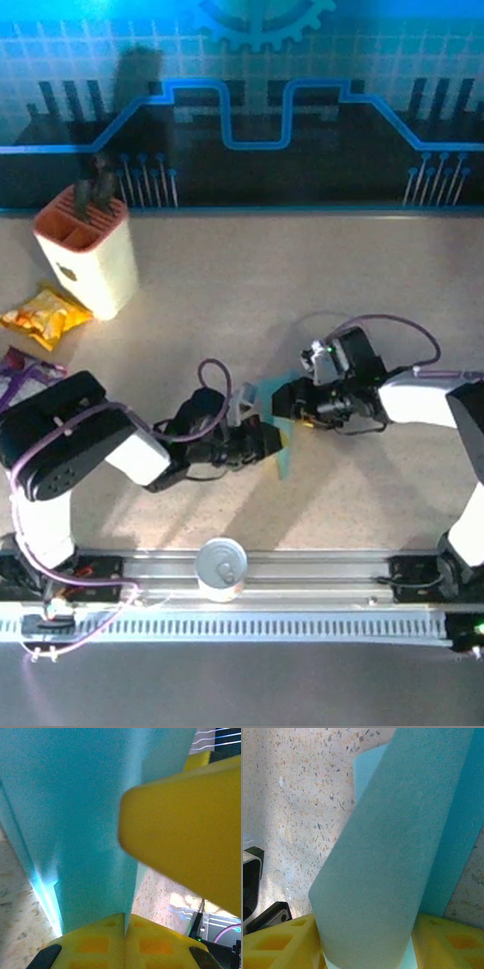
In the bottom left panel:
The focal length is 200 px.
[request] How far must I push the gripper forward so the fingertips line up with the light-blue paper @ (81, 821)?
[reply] about 1.0 centimetres
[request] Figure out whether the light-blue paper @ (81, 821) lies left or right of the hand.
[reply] left
